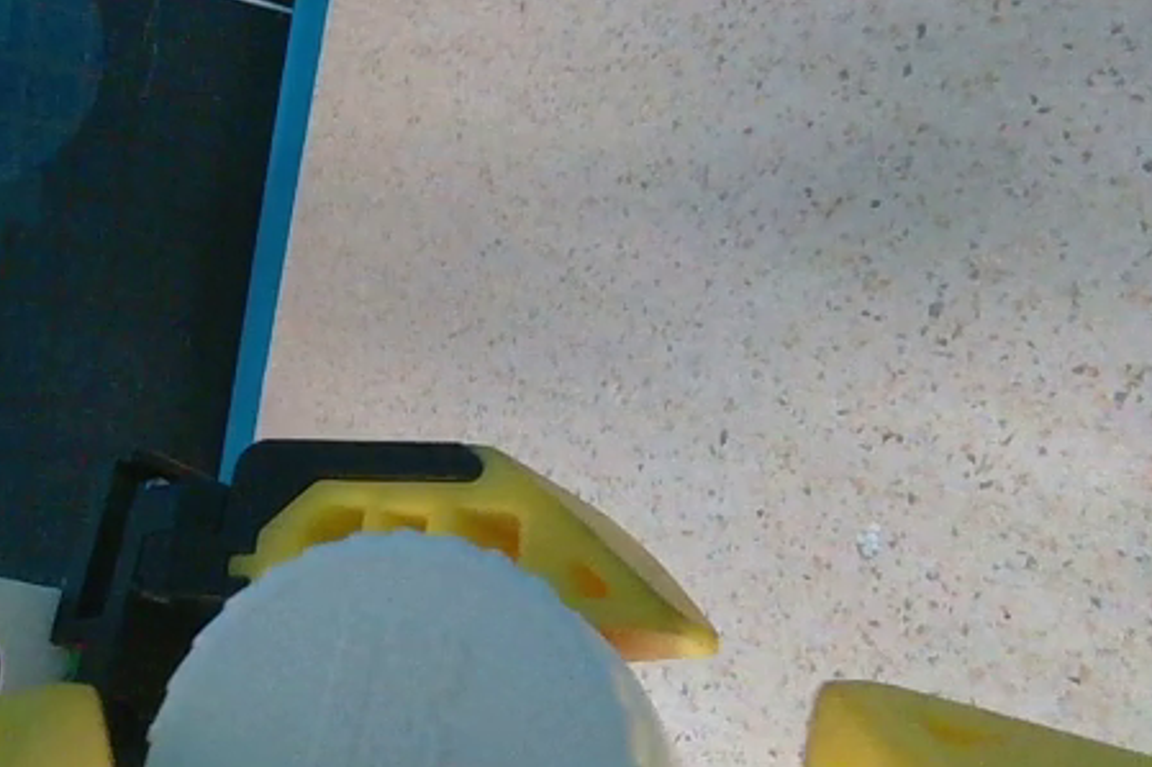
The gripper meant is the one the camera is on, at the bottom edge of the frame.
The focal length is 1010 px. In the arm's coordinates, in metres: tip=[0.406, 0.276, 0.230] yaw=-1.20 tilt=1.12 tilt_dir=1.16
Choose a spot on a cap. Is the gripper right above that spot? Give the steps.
Cap: at (398, 750)
Where the gripper would land: (454, 734)
Offset right in the picture ≈ 0.010 m (measured parallel to the ground, though from here the point appears left of the landing spot)
Offset up in the picture ≈ 0.000 m
Picture right, in the arm's axes = (cos(yaw), sin(yaw)) = (cos(-1.20), sin(-1.20)) = (0.362, -0.932)
Picture up, in the arm's axes = (-sin(yaw), cos(yaw)) = (0.932, 0.362)
Move = offset right × picture right + offset up × picture up = 0.010 × (0.362, -0.932) + 0.000 × (0.932, 0.362) = (0.004, -0.009) m
New position = tip + move = (0.406, 0.276) + (0.004, -0.009) = (0.410, 0.267) m
Length of the move = √(0.004² + (-0.009)²) = 0.010 m
Lined up (within 0.02 m)? 0.010 < 0.02, so yes
